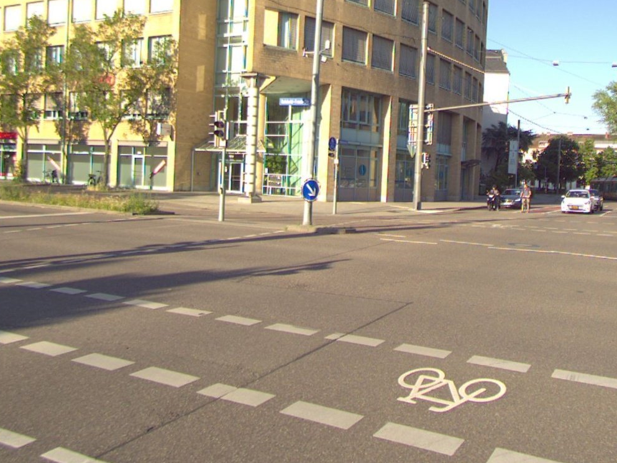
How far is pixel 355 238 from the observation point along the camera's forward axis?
595 inches

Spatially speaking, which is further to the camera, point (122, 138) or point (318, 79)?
point (122, 138)

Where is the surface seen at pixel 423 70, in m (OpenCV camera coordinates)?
(6.64, -8.95, 35.04)

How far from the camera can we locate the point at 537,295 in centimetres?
831

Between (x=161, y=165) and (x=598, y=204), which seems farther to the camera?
(x=161, y=165)

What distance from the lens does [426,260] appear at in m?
11.6

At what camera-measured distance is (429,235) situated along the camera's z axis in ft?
54.3

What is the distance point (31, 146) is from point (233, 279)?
47.6 meters

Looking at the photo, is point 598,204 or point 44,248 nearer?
point 44,248

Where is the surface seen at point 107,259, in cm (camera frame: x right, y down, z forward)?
(-343, 45, 1069)

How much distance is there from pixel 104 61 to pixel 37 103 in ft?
50.5

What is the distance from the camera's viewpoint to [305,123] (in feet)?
133

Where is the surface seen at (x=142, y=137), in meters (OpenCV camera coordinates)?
(-11.56, -6.32, 43.04)

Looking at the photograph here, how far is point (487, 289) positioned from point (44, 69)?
40611 millimetres

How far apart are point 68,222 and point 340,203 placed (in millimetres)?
18980

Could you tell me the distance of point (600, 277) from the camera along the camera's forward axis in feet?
32.6

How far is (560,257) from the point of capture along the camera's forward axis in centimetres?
1245

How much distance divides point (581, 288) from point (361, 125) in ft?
105

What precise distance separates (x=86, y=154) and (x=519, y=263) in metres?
43.8

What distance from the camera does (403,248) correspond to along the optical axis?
13184 millimetres

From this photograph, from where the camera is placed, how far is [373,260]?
37.1 feet

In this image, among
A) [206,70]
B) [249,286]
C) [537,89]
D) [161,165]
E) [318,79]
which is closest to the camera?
[249,286]

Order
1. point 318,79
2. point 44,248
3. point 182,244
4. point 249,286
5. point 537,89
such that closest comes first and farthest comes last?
1. point 249,286
2. point 44,248
3. point 182,244
4. point 537,89
5. point 318,79
